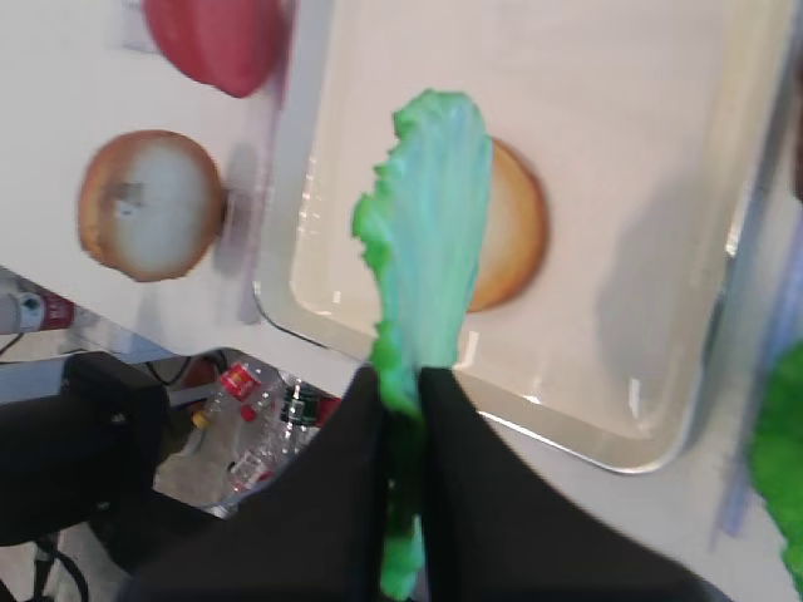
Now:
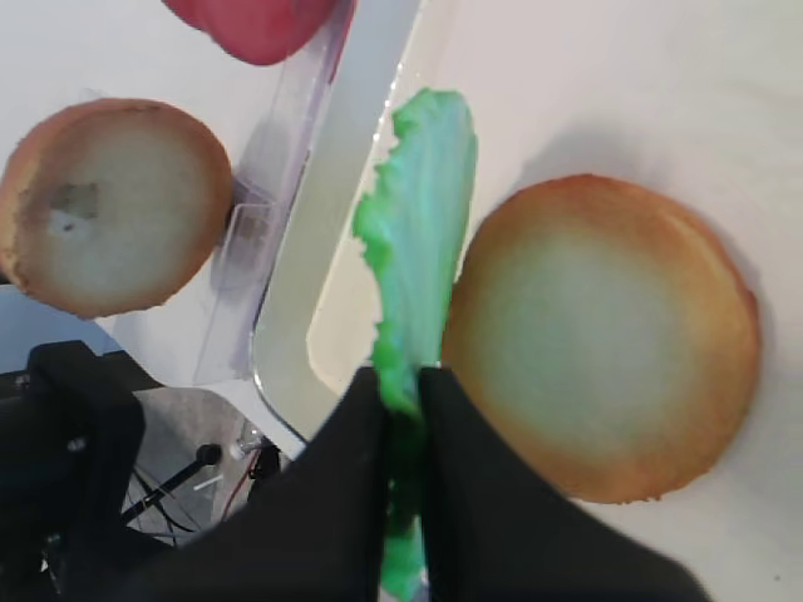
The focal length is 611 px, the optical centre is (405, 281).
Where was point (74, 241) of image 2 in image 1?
[130, 222]
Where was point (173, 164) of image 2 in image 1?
[186, 172]
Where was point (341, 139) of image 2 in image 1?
[295, 138]
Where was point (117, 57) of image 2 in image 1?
[118, 128]
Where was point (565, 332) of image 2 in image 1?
hidden
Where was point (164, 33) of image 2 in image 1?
[156, 103]
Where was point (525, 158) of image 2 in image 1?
hidden
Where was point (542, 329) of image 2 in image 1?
hidden
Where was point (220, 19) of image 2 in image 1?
[215, 68]
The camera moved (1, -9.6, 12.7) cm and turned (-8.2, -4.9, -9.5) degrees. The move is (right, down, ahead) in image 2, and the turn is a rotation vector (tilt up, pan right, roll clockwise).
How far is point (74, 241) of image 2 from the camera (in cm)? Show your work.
Match in image 1: (130, 222)
Lens distortion: small
With the camera's turn undone = (130, 222) rotated by (8.2, 4.9, 9.5) degrees = (204, 95)
Shift in y = 95 - 241 = -146 px
Pixels from centre = 95 - 281 = -186 px
Depth = (focal length * move down - pixels from centre * move ahead) / shift = (611 * (-9.6) - (-186) * 12.7) / (-146) = (-5865.6 - (-2362.2)) / (-146) = -3503.4 / (-146) = 24.0 cm
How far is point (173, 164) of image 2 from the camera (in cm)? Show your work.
Match in image 1: (186, 172)
Lens distortion: small
With the camera's turn undone = (186, 172) rotated by (8.2, 4.9, 9.5) degrees = (264, 52)
Shift in y = 52 - 164 = -112 px
Pixels from centre = 52 - 281 = -229 px
Depth = (focal length * move down - pixels from centre * move ahead) / shift = (611 * (-9.6) - (-229) * 12.7) / (-112) = (-5865.6 - (-2908.3)) / (-112) = -2957.3 / (-112) = 26.4 cm
